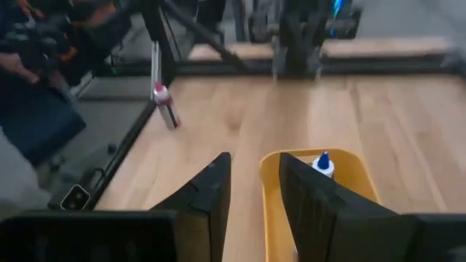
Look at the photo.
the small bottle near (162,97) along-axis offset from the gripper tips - 38.4 cm
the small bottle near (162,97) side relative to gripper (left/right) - left
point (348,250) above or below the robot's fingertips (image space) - below
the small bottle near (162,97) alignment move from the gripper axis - left by 15.6 cm, down by 5.2 cm
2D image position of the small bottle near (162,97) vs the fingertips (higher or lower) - higher
